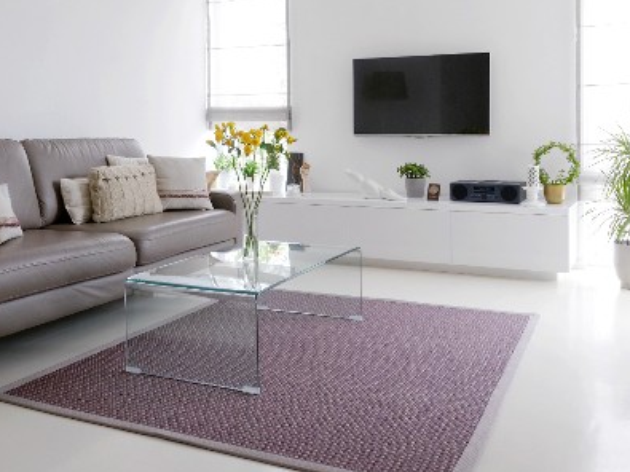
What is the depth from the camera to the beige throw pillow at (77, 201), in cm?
419.5
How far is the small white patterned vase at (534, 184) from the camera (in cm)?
495.3
